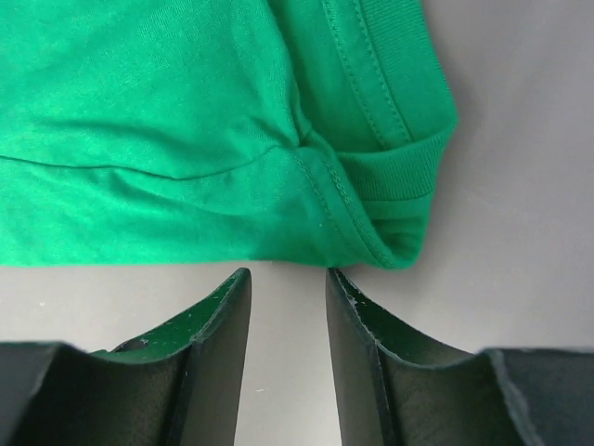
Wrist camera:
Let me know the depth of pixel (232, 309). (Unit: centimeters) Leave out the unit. 9.9
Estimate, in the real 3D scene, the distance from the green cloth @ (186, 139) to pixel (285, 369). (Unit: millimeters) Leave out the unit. 122
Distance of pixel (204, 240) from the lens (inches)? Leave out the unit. 6.3
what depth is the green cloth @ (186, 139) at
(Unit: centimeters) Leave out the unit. 14.4
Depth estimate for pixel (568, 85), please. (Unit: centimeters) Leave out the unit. 10.4
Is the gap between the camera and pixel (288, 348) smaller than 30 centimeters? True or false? true
